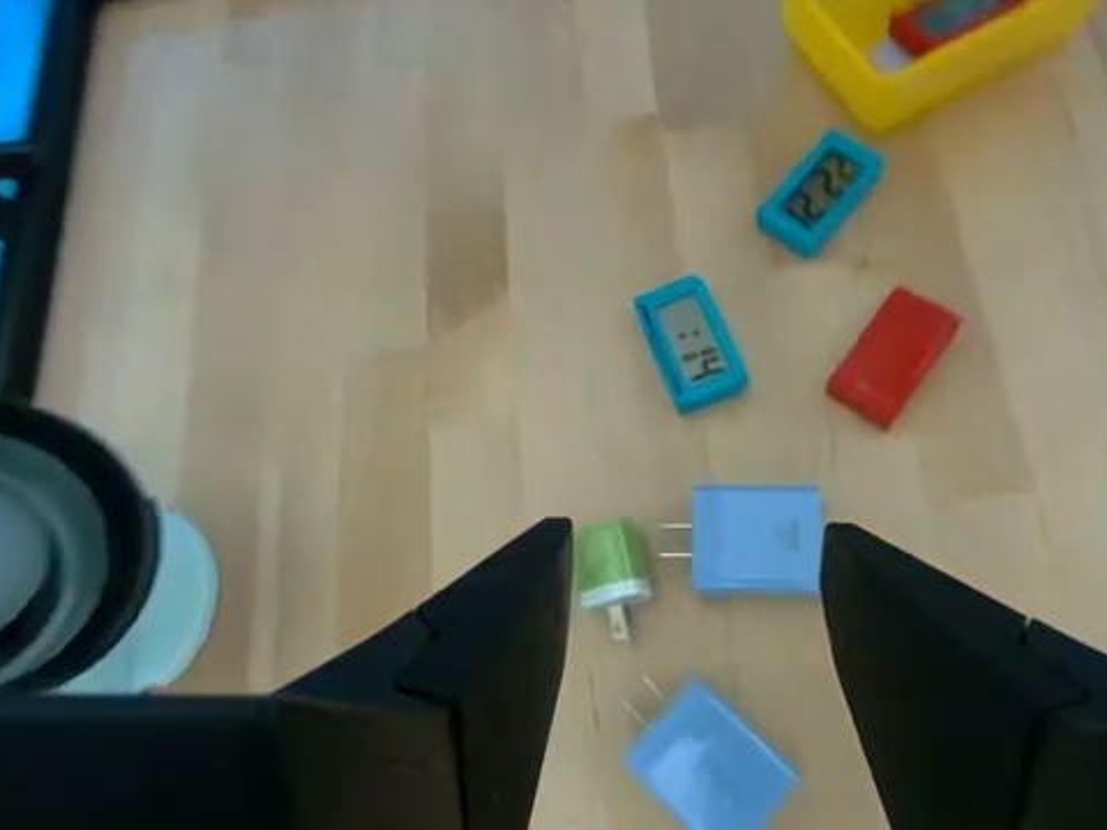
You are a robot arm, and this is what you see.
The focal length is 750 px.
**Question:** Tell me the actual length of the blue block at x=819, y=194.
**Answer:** Approximately 6.8 cm.

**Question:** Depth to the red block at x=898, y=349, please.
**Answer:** Estimated at 34.3 cm.

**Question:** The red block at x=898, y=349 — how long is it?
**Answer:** I'd say 6.3 cm.

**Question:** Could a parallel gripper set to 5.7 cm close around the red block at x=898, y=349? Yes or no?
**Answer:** Yes.

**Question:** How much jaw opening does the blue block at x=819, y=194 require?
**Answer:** I'd put it at 3.8 cm.

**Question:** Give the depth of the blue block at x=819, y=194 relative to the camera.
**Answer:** Looks like 38.0 cm.

